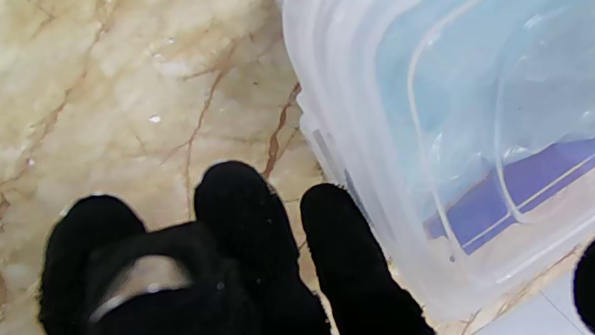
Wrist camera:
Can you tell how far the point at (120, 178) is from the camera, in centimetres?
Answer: 16.9
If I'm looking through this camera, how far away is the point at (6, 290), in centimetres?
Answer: 17.5
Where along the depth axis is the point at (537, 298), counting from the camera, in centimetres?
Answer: 35.6
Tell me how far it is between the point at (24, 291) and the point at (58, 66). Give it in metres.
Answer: 0.091
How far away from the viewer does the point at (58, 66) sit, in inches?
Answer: 5.7
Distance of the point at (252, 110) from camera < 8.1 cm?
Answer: Nope
